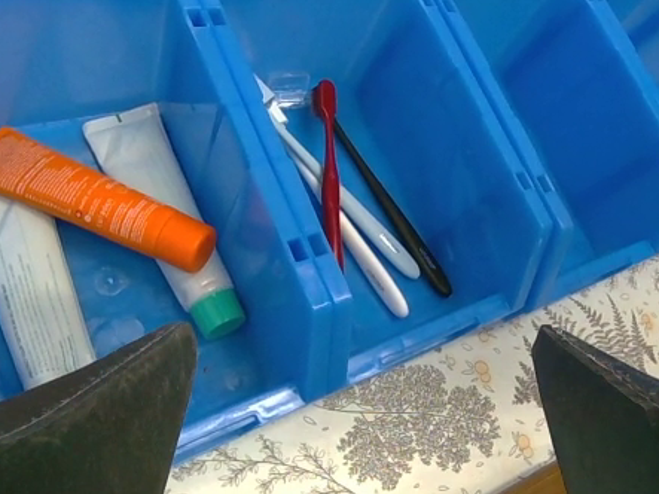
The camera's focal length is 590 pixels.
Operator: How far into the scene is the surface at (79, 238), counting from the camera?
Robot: 13.9 in from the camera.
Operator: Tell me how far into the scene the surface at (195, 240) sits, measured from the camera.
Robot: Somewhere near 12.5 in.
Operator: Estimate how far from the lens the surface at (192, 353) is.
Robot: The camera is 6.0 in from the surface at (192, 353).
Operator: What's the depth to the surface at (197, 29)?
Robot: Approximately 12.1 in.
